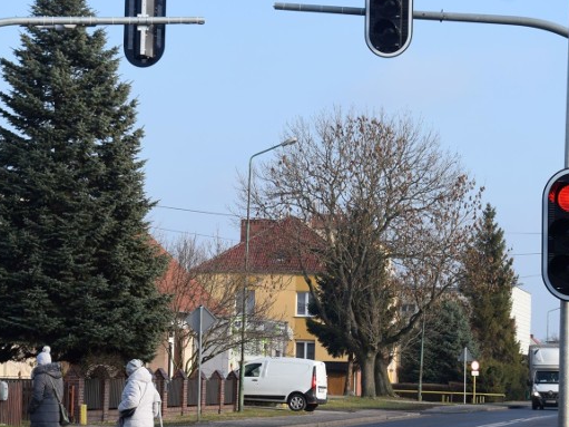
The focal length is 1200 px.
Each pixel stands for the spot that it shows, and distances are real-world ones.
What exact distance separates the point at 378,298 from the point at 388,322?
2.30 meters

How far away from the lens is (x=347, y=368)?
77835mm

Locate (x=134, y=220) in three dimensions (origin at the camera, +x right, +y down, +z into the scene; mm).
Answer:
(-3986, 177, 31688)

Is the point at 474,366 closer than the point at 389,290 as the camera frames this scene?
No

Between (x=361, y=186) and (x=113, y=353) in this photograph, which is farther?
(x=361, y=186)

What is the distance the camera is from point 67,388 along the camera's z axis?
95.1ft

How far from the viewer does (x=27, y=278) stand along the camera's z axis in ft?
99.0

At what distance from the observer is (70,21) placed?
1762cm

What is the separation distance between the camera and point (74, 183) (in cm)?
3092

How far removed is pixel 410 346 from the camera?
7180cm

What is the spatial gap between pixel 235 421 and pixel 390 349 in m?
26.6

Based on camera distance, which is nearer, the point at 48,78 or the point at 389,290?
the point at 48,78

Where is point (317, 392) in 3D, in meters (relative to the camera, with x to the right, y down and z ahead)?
(1.22, 6.57, 43.73)

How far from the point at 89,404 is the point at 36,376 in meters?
14.0

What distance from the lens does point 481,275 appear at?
5238 cm

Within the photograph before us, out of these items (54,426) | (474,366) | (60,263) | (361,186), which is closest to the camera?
(54,426)

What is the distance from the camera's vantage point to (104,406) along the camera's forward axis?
30483 millimetres

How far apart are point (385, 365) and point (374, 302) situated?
291 inches

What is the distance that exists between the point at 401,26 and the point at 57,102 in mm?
21041

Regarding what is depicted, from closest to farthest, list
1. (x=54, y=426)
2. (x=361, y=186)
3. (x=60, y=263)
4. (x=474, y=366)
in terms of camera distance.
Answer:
(x=54, y=426)
(x=60, y=263)
(x=361, y=186)
(x=474, y=366)

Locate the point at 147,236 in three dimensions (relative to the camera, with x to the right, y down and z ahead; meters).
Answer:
(-3.75, 0.64, 32.73)

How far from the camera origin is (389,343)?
5609 cm

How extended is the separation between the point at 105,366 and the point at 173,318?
229cm
